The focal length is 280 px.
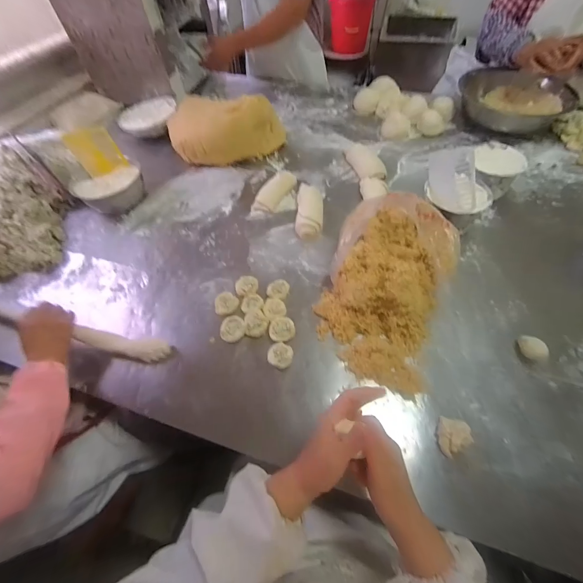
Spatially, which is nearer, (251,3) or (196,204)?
(196,204)

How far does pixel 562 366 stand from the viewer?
1.694 feet

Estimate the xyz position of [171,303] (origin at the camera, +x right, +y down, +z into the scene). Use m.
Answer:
(-0.280, 0.028, 0.651)

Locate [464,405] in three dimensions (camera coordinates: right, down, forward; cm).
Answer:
(30.8, 20.2, 49.6)

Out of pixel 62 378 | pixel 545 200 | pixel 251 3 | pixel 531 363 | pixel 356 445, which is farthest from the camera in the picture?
pixel 251 3

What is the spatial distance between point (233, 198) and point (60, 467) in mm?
728

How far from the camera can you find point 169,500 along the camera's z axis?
0.680 meters

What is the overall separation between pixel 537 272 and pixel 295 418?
0.760m

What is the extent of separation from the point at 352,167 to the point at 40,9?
1.326 metres

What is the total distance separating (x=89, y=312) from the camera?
640 mm

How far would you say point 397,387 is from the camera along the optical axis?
512 millimetres

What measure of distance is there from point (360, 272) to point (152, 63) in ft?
3.612

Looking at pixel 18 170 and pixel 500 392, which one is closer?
pixel 500 392

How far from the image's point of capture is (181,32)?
3.695 ft

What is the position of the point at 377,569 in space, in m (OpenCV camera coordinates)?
(0.116, 0.378, 0.380)

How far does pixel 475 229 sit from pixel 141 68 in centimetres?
125.5

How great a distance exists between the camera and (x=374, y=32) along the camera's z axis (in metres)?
2.029

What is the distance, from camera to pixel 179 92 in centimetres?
109.0

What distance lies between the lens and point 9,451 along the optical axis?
372 mm

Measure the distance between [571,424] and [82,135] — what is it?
4.082ft

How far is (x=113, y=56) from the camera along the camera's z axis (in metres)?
1.003

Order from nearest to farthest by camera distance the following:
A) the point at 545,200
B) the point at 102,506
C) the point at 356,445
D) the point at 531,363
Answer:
the point at 356,445, the point at 531,363, the point at 102,506, the point at 545,200

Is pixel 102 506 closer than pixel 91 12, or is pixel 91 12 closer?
pixel 102 506
